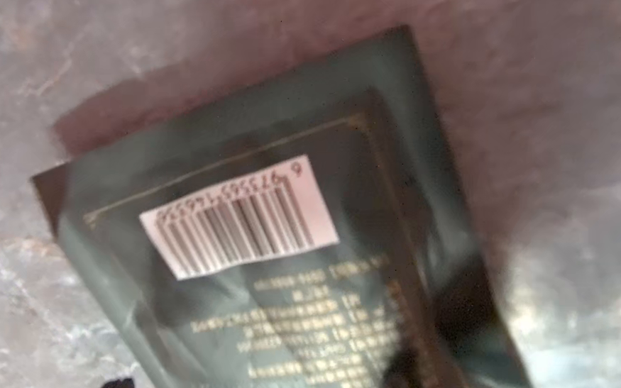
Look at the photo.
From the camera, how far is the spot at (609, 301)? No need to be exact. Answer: 4 in.
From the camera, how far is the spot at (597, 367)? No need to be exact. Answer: 4 in.
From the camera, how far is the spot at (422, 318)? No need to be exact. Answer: 4 in.
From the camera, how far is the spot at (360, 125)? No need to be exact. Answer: 3 in.
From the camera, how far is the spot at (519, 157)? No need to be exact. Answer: 3 in.
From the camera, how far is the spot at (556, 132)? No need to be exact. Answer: 3 in.
